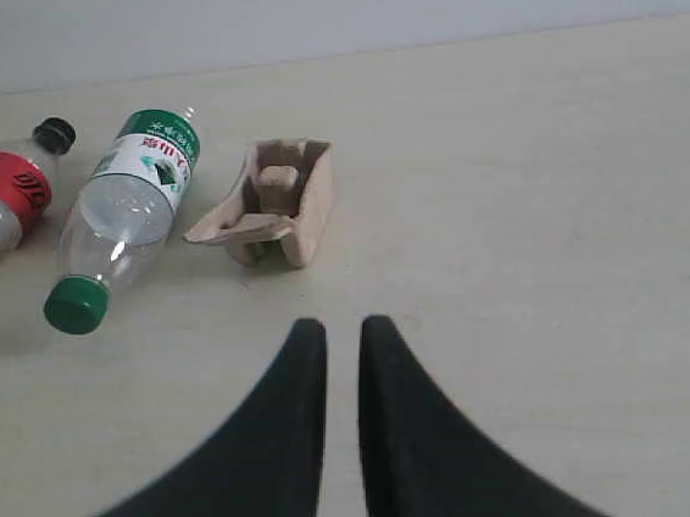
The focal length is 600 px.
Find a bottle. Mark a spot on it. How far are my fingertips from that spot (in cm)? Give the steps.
Where the fingertips would meet: pixel (341, 359), depth ≈ 12.0 cm
Bottle: pixel (120, 221), depth ≈ 38.6 cm
Forward = object depth − fingertip depth = 38.6 − 12.0 = 26.6 cm
Right of the fingertips ≈ -14.3 cm
Down from the fingertips ≈ -1.8 cm
Total distance = √(forward² + right² + down²) = √(26.6² + (-14.3)² + (-1.8)²) = 30.3 cm
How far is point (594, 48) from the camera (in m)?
0.589
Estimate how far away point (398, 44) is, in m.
0.650
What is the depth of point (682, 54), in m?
0.557
